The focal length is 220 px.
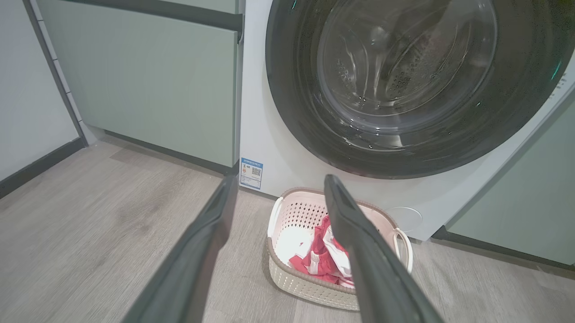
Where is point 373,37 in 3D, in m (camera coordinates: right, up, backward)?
(0.166, 0.257, -0.421)

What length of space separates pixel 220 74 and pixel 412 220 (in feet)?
2.126

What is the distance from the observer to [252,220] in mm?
676

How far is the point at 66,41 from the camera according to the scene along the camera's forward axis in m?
0.574

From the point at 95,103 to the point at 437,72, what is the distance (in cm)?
95.2

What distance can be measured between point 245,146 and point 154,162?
0.419 meters

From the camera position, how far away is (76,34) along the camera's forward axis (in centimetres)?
55.4

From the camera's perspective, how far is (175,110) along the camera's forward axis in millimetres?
621

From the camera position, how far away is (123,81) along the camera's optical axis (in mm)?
607

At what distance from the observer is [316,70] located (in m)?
0.455

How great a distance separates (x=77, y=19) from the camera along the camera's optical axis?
1.724ft

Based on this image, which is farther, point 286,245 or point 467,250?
point 467,250

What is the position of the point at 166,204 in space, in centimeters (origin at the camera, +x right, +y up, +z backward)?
(-37.3, -10.6, -67.1)

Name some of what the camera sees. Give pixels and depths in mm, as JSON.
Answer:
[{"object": "basket", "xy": [305, 286], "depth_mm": 445}, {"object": "door", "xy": [291, 111], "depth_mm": 484}, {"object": "clothes", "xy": [321, 259], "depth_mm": 480}]

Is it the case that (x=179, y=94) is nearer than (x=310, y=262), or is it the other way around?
(x=310, y=262)

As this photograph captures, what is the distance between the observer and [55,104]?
2.202 feet

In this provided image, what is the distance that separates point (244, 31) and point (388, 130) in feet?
1.241

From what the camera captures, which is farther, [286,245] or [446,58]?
[286,245]
